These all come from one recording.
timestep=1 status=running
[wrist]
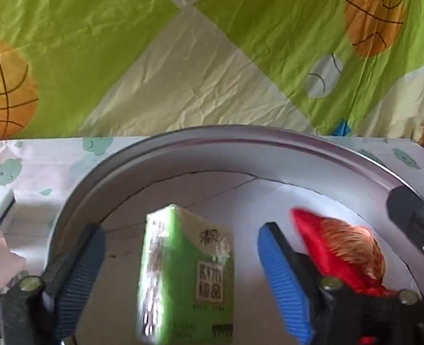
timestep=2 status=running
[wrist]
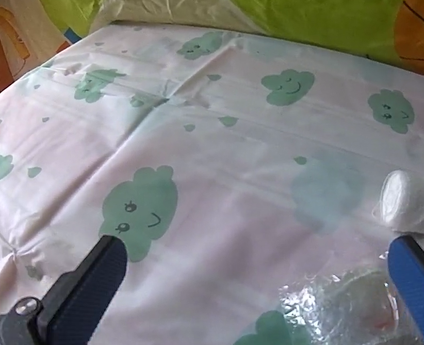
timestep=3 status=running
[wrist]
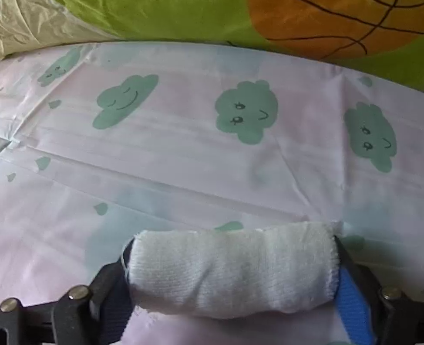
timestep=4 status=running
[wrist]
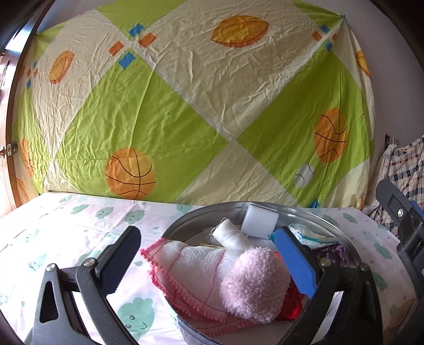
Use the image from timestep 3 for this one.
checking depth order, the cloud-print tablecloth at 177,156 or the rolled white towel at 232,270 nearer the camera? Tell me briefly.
It's the rolled white towel.
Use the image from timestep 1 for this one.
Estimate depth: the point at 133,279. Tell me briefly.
Roughly 0.18 m from the viewpoint.
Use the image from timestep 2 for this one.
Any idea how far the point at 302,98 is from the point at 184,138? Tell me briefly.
About 0.11 m, straight-line.
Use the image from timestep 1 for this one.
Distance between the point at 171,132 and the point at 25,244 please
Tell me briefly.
Close to 0.16 m.
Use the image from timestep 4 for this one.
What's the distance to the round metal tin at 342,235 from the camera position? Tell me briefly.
0.18 m.
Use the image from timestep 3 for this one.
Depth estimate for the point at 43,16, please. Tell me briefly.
0.21 m or so.
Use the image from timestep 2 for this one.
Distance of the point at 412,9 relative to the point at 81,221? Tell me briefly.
My estimate is 0.31 m.
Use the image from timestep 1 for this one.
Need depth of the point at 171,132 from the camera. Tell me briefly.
Around 0.24 m.
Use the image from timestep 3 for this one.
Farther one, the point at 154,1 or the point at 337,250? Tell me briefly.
It would be the point at 154,1.
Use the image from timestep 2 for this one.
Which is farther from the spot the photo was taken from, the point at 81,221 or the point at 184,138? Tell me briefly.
The point at 184,138, it's more distant.
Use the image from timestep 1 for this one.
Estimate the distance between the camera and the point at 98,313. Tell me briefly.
The point at 98,313 sits about 0.15 m away.
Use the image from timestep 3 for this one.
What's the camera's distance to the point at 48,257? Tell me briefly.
Somewhere near 0.12 m.
